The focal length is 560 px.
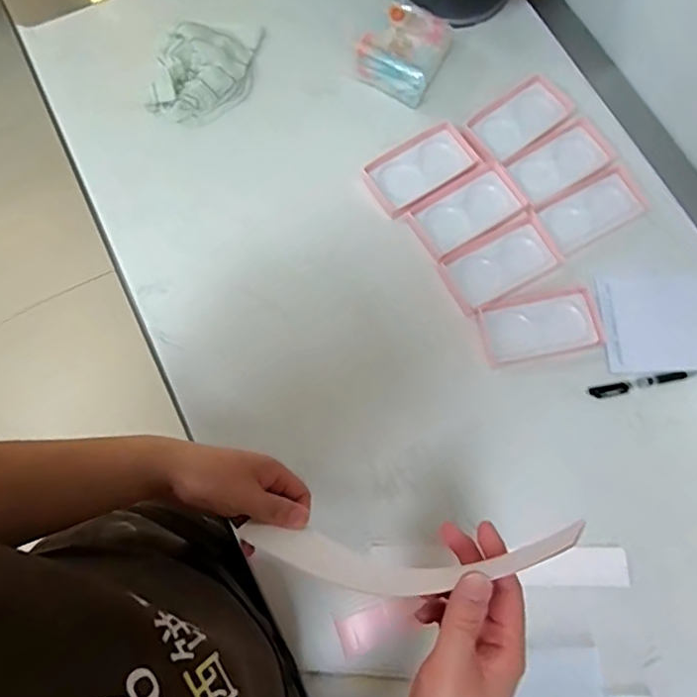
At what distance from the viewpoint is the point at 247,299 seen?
0.735m

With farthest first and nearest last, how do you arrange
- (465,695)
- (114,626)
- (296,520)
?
1. (296,520)
2. (465,695)
3. (114,626)

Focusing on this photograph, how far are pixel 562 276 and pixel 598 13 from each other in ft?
1.490

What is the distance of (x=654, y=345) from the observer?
701mm

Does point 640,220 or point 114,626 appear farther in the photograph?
point 640,220

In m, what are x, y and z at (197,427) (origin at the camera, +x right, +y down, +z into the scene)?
(-0.182, 0.095, 0.676)

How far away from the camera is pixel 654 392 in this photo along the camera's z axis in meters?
0.698

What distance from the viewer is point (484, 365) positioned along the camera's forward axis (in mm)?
704

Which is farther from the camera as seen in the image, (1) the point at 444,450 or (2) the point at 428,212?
(2) the point at 428,212

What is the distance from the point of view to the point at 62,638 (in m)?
0.278

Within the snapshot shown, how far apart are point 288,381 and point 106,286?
4.135ft

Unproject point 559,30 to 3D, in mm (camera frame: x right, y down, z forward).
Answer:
(335, -505, 882)

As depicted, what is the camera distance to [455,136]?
30.26 inches

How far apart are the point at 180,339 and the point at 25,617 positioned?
0.468 metres

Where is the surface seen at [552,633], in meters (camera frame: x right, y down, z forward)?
(0.222, 0.309, 0.606)

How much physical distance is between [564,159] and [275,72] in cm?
43.4

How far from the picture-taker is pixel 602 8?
85.1cm

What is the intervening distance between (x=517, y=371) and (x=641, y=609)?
0.955 ft

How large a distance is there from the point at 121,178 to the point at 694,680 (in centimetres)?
100.2

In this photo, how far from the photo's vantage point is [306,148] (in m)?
0.779

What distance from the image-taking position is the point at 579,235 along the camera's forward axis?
29.20 inches

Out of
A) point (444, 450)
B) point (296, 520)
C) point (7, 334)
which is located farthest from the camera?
point (7, 334)

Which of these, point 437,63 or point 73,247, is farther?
point 73,247
